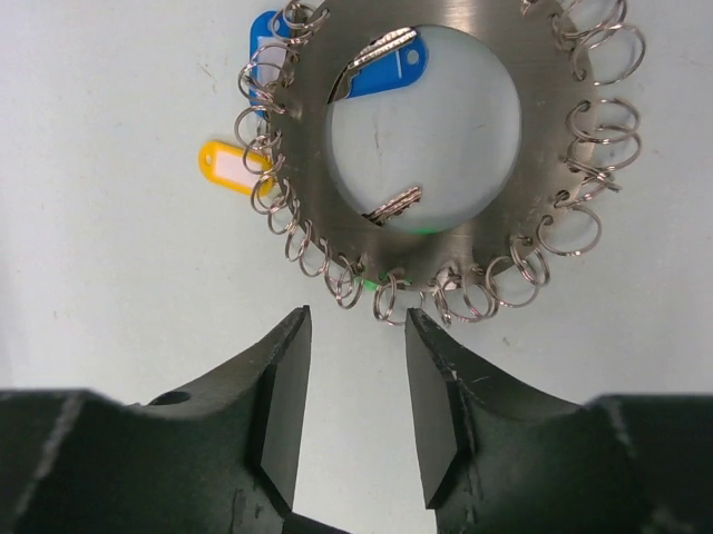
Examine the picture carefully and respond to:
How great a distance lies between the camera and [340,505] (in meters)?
0.259

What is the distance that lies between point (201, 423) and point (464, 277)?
0.156 meters

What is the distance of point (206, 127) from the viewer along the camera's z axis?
0.239 m

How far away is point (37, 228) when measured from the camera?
1.011 feet

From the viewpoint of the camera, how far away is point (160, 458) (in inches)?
1.82

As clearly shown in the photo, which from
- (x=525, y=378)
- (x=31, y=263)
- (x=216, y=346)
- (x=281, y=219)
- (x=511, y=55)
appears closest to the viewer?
(x=511, y=55)

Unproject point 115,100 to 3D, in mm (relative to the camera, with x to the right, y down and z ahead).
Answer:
(-148, -102, 259)

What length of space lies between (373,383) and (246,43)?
0.617 ft

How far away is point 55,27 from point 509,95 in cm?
27.5

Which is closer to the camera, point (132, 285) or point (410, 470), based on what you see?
point (410, 470)

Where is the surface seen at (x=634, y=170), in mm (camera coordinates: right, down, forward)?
(108, -39, 170)

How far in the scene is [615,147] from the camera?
17.1 cm

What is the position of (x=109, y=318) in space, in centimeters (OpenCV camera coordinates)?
(-17.4, 3.4, 29.9)

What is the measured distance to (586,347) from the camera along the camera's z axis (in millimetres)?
188

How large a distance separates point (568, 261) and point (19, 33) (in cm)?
35.4

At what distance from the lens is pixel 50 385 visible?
13.41 inches

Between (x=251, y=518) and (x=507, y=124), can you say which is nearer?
(x=251, y=518)

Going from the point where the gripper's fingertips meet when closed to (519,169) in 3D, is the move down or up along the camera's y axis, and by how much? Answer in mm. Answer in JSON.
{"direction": "up", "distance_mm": 58}

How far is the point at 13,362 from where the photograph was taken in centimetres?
35.2

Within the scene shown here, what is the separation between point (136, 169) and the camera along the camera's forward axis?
264mm

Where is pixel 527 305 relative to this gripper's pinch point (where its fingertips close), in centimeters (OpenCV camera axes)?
(7.5, -0.1, 4.4)

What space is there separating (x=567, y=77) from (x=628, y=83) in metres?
0.024

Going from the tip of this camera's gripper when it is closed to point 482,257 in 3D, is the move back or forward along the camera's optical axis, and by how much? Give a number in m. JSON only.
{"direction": "forward", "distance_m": 0.039}

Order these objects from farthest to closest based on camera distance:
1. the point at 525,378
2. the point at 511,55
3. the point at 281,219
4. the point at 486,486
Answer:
the point at 281,219
the point at 525,378
the point at 511,55
the point at 486,486

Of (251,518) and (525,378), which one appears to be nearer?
(251,518)

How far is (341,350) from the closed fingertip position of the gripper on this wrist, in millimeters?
89

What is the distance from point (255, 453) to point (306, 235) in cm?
14.9
